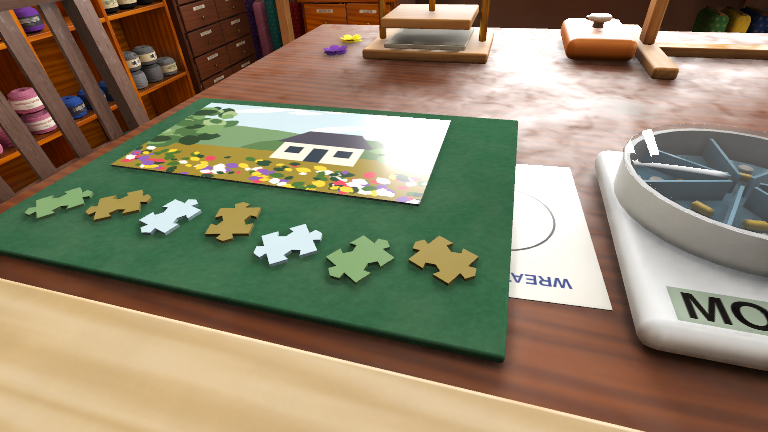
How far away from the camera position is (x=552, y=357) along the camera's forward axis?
21.1 centimetres

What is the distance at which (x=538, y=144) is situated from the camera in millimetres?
401

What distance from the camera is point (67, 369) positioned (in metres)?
0.170

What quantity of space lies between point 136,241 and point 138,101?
0.781m

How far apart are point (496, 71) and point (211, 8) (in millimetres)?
1973

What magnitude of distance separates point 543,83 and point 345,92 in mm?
265

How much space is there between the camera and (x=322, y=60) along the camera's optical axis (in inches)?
26.27

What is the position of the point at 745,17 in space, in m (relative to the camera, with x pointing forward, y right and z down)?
(1.639, 1.468, -0.806)

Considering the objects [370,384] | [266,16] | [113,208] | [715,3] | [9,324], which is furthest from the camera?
[266,16]

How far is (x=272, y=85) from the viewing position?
57.6 cm

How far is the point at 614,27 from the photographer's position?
0.639 meters

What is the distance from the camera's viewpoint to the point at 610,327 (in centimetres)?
22.4

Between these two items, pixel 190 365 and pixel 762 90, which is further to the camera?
pixel 762 90

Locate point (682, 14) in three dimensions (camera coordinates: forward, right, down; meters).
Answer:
(2.065, 1.526, -1.030)

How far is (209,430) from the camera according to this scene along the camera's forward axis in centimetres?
14.7

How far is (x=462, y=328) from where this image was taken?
21.9 centimetres

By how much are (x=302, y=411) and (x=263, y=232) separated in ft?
0.542

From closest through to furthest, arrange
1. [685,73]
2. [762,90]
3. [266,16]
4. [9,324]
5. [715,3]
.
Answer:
1. [9,324]
2. [762,90]
3. [685,73]
4. [715,3]
5. [266,16]

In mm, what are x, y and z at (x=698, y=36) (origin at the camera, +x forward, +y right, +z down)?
(696, 542, -309)

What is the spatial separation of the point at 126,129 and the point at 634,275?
6.974 ft

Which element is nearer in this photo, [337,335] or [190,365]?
[190,365]

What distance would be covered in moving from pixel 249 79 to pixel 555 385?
57.1cm
